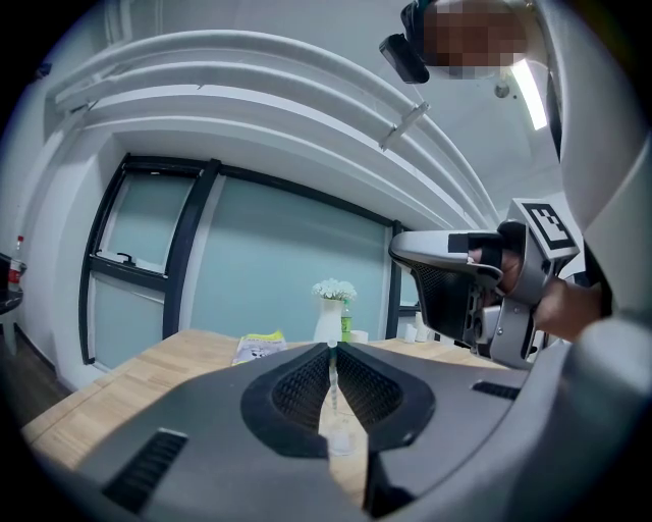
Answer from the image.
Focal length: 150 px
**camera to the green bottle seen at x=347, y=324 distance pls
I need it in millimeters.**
about 524 mm

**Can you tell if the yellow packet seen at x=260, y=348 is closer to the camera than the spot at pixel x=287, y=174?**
yes

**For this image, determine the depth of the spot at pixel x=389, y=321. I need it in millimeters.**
about 1259 mm

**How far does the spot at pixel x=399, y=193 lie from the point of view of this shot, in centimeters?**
about 117.1 cm

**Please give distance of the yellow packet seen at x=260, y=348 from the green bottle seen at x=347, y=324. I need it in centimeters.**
about 31.6 cm

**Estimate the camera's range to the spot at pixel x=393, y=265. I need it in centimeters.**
about 137.1 cm

